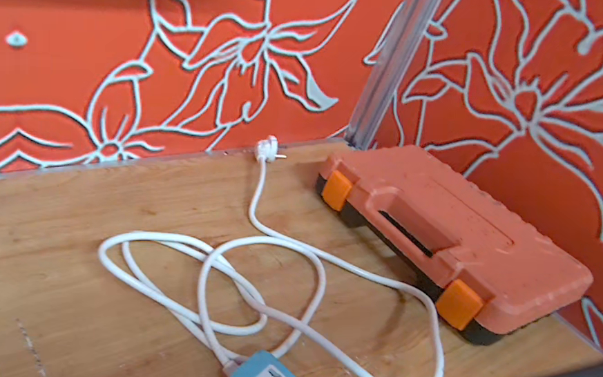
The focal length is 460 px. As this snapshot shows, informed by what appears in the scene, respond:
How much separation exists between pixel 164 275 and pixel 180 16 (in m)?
0.294

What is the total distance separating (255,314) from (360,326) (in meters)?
0.109

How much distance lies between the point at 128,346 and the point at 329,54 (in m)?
0.536

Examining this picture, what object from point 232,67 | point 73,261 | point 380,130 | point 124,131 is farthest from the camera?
point 380,130

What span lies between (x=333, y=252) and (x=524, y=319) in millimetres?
187

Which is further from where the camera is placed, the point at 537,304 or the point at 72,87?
the point at 537,304

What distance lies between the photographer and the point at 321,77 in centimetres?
77.8

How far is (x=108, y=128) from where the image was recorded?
21.89 inches

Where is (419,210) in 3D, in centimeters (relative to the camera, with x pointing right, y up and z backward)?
(12.6, -2.7, -59.8)

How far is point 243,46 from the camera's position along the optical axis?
2.097ft

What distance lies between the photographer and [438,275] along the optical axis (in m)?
0.538

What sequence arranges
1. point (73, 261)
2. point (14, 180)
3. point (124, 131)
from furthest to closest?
1. point (124, 131)
2. point (14, 180)
3. point (73, 261)

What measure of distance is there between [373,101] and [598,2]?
0.297 metres

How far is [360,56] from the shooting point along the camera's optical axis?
2.660 feet

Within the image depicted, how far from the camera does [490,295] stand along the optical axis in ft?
1.686

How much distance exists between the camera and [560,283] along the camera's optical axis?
572mm

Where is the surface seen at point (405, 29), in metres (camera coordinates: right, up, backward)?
(0.144, 0.227, -0.819)

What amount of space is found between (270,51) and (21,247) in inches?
16.70

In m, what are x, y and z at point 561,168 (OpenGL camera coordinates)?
(0.307, 0.018, -0.704)

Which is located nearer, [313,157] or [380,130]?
[313,157]

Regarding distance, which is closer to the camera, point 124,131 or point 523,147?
point 124,131

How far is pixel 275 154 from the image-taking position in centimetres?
70.8

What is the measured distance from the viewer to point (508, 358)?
533 mm
